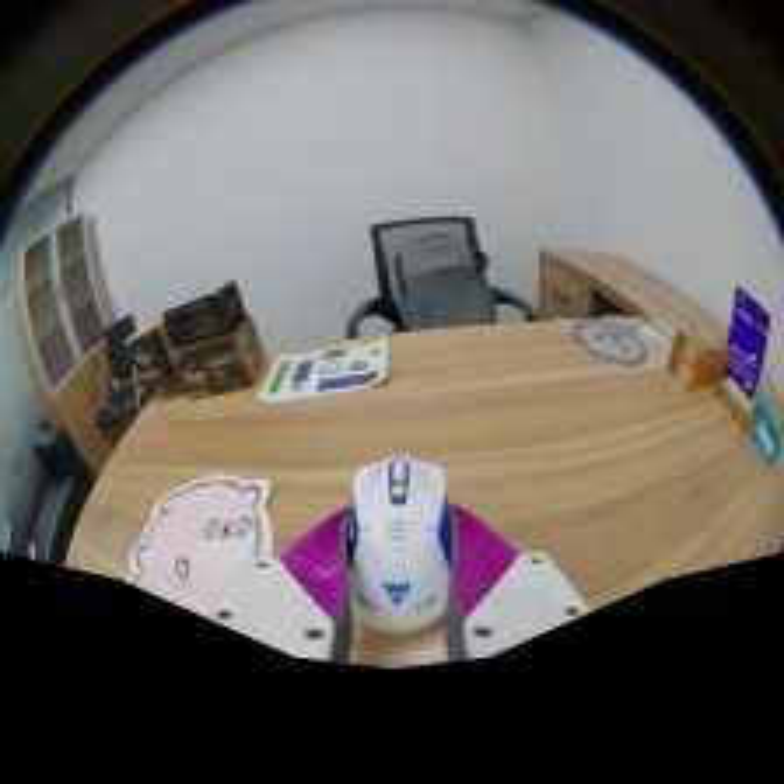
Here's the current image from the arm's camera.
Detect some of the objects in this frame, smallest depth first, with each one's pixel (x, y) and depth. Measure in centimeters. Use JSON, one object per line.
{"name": "pink pig mouse pad", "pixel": [197, 540], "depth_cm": 23.5}
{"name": "brown cardboard box", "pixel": [148, 344], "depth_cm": 42.0}
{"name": "white sticker sheet", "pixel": [614, 341], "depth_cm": 43.9}
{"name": "brown cardboard box", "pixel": [232, 362], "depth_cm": 43.9}
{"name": "white sticker sheet", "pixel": [348, 365], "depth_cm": 47.5}
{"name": "black office chair", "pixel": [432, 271], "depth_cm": 101.2}

